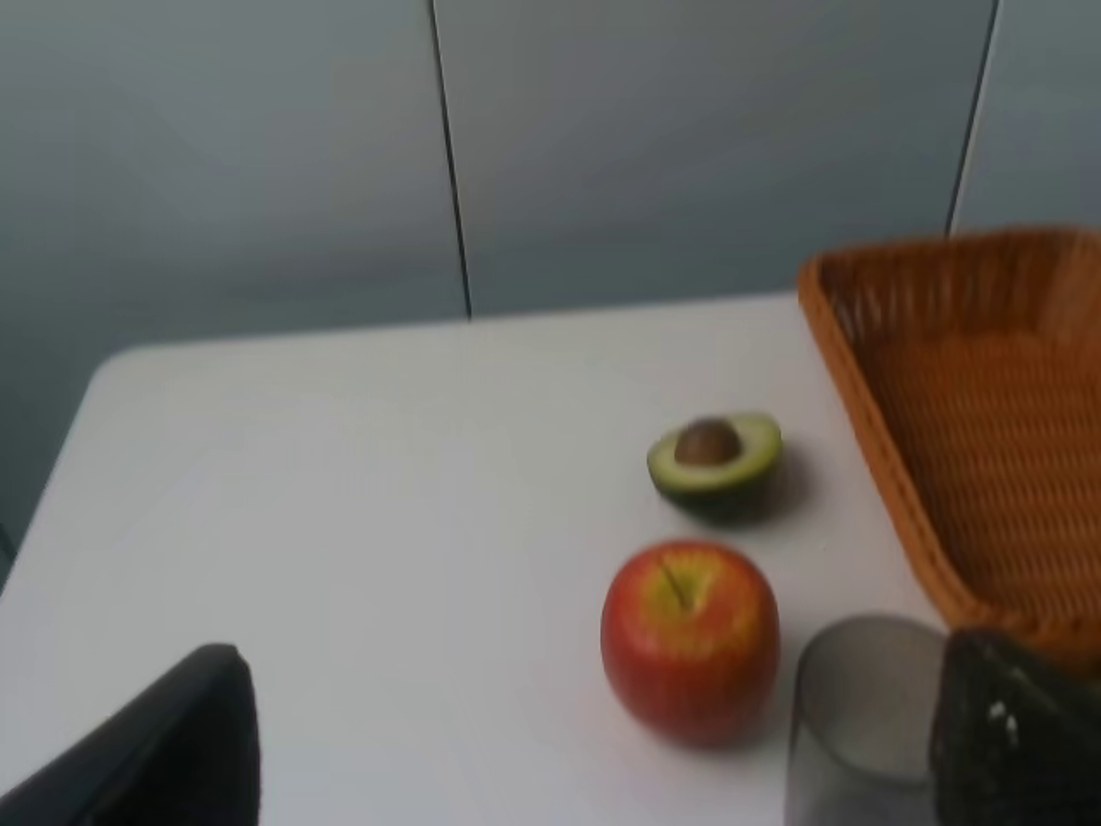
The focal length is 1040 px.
For the red apple at [688, 642], the width is 7.5 centimeters.
Looking at the red apple at [688, 642] and the orange wicker basket at [964, 432], what sits nearer the lens is the red apple.
To fit around the avocado at [714, 462], the fingers should spread 6.6 centimeters.
